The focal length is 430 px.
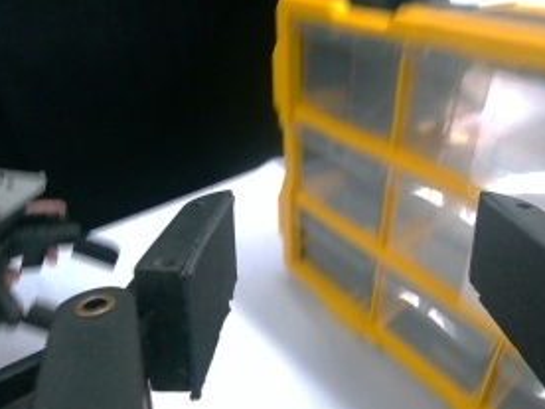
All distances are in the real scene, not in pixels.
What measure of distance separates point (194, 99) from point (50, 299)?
96.7cm

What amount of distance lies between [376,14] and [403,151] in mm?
101

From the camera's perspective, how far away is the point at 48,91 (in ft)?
3.760

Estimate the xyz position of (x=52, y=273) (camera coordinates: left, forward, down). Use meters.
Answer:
(0.263, 0.546, 0.083)

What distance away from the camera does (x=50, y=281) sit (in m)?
0.535

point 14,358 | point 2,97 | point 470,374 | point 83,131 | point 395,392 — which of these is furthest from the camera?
point 83,131

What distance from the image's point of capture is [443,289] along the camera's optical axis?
0.329 m

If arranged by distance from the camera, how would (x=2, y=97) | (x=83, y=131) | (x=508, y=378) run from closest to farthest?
(x=508, y=378)
(x=2, y=97)
(x=83, y=131)

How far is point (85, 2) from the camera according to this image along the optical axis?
1105mm

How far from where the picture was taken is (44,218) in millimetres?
424

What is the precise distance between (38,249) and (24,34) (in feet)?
2.894

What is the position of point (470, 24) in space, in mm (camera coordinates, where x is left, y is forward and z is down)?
(-115, 236, -104)

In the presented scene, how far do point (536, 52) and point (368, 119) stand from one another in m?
0.145

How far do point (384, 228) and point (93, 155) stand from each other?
110.5cm

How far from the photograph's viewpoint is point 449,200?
0.971 ft

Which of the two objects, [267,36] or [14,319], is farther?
[267,36]

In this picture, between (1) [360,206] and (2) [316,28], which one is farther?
(1) [360,206]

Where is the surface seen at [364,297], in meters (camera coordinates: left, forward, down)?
(-0.094, 0.429, 0.094)

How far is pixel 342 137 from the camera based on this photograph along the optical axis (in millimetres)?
363

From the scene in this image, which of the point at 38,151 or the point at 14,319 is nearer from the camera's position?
the point at 14,319

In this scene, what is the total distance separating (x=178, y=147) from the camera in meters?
1.414

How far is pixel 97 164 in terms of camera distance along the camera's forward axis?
4.235ft

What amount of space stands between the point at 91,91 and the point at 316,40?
1.000m
